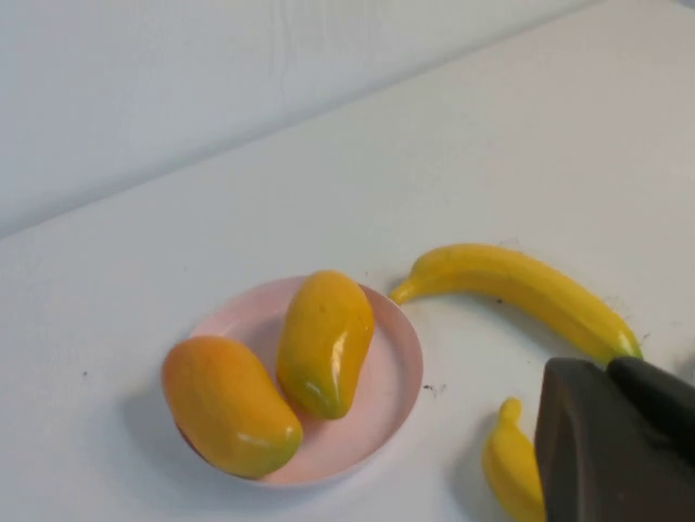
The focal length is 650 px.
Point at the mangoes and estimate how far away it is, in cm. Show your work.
Position in the image: (227, 405)
Opposite edges: (183, 436), (269, 379)
Size in pixels = sqrt((269 - 183)**2 + (436 - 379)**2) = 103 px
Physical size ~ 6.5 cm
Distance = focal length * physical size / size in pixels = 650 * 6.5 / 103 = 41.0 cm
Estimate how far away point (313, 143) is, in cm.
72.0
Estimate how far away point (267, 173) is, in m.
0.690
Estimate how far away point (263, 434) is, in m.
0.396
